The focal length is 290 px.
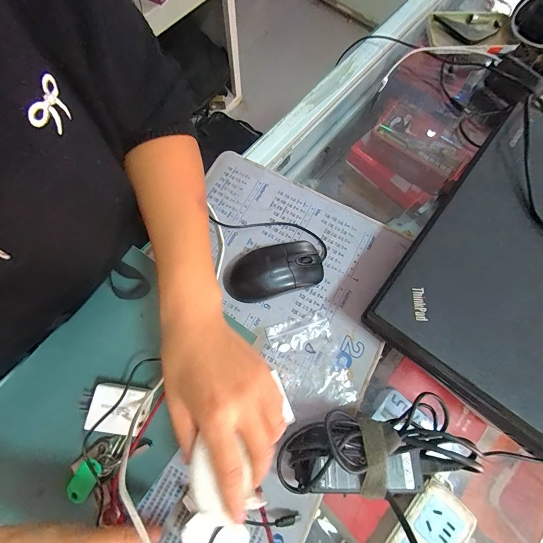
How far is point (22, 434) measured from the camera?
283 millimetres

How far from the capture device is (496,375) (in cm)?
25.7

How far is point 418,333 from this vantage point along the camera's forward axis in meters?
0.269

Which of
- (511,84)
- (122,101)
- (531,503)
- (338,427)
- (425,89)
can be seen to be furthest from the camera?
(531,503)

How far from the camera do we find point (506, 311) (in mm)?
278

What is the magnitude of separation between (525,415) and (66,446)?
0.419m

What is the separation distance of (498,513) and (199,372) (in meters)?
0.844

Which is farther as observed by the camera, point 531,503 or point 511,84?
point 531,503

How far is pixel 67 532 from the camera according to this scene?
201 millimetres

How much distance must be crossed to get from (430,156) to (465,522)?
0.481 m

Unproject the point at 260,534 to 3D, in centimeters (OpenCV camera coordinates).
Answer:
(-1.0, 24.5, 27.2)

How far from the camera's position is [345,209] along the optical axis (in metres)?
0.379

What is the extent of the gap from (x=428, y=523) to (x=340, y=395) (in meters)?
0.122

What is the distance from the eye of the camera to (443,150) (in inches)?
19.12

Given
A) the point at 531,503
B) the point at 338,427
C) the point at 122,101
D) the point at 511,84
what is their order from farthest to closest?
1. the point at 531,503
2. the point at 511,84
3. the point at 338,427
4. the point at 122,101

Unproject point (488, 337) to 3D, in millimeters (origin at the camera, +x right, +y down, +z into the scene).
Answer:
(201, 62, 271)

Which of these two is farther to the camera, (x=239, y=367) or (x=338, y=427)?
(x=338, y=427)

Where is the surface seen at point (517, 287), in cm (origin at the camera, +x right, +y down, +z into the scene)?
(23.9, 1.5, 28.4)

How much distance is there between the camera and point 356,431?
0.263 m

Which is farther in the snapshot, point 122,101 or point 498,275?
point 498,275

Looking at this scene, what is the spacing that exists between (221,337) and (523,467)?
816 mm

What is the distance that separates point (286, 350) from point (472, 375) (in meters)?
0.173

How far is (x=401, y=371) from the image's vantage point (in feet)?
1.523
